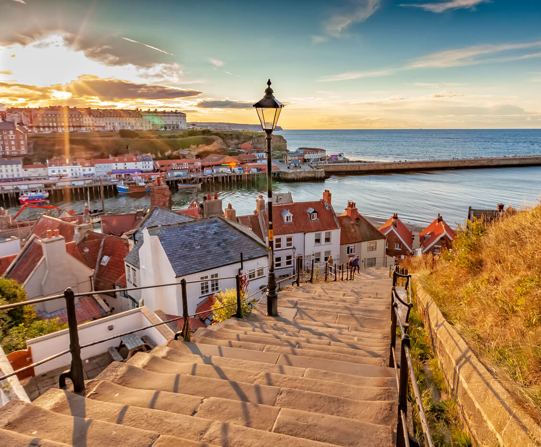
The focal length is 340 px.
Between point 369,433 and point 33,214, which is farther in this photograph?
point 33,214

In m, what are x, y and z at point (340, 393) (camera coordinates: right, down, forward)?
(0.78, 1.90, 3.78)

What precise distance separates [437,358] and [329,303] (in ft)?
14.4

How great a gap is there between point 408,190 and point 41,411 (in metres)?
84.9

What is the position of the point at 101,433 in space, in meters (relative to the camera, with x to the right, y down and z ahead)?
(-1.39, 1.72, 2.79)

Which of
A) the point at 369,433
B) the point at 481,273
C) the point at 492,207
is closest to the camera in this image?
the point at 369,433

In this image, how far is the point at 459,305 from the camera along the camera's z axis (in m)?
5.49

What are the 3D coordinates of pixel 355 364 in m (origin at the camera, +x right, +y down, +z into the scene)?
(1.18, 1.94, 4.68)

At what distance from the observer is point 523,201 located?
8.23m

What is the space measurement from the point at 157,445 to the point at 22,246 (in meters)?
36.2

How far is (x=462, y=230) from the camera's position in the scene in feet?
26.5

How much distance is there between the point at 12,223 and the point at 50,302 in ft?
104

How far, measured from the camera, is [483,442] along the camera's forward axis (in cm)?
323

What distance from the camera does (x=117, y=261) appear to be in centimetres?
2498

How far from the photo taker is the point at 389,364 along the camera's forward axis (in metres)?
4.78

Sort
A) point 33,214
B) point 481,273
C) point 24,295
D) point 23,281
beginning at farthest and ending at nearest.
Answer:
point 33,214, point 23,281, point 24,295, point 481,273

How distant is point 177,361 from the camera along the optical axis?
479 centimetres

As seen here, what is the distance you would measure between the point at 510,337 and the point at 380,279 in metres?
13.8

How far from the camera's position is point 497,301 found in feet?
15.7

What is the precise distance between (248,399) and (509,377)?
271 centimetres

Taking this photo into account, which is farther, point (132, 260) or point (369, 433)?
point (132, 260)

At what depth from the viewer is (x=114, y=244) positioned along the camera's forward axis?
26.4 meters

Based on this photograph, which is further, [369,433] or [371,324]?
[371,324]
